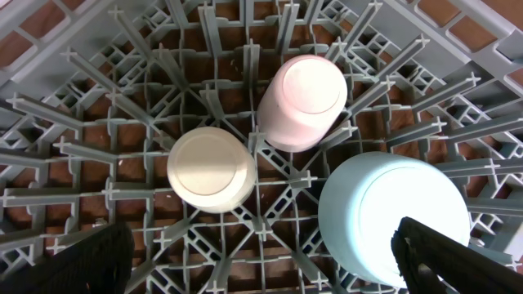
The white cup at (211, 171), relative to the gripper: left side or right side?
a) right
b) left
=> b)
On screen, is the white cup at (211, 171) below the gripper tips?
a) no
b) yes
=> a)
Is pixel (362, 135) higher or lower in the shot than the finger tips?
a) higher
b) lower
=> a)
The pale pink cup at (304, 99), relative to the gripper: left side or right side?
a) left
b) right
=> b)
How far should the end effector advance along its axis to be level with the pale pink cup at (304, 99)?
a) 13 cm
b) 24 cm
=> a)
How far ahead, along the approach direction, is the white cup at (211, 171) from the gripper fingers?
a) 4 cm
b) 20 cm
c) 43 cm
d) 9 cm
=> d)
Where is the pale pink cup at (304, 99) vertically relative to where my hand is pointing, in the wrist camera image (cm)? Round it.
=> 2 cm up
